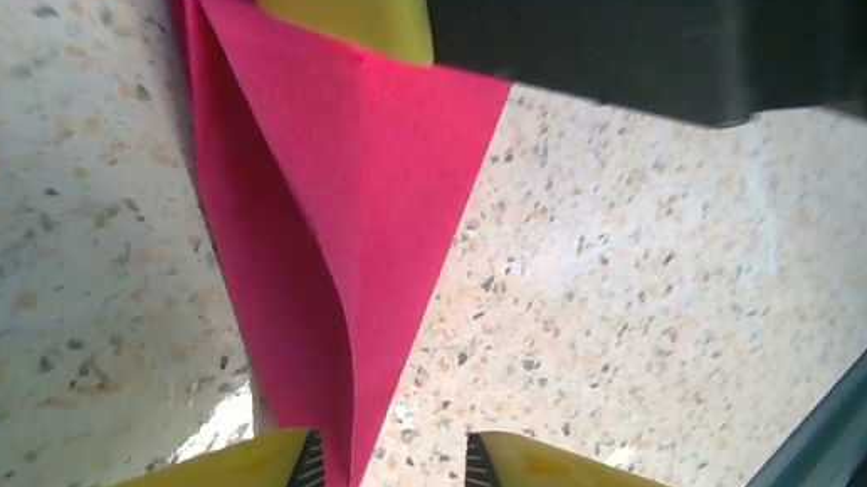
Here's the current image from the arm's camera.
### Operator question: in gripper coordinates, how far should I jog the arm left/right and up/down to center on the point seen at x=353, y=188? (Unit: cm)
It's 0.8 centimeters to the left and 2.1 centimeters up in the gripper's frame.

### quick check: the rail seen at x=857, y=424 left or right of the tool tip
Right, judging by the image.

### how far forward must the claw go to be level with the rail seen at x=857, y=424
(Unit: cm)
The rail seen at x=857, y=424 is 17.4 centimeters ahead.

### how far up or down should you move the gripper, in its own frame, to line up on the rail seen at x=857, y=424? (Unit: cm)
The TCP, moving up or down in the gripper's frame to center on the rail seen at x=857, y=424, needs to go 16.0 centimeters down.

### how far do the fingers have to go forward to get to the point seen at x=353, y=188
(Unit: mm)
47 millimeters or so.

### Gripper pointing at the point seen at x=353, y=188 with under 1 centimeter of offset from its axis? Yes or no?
No

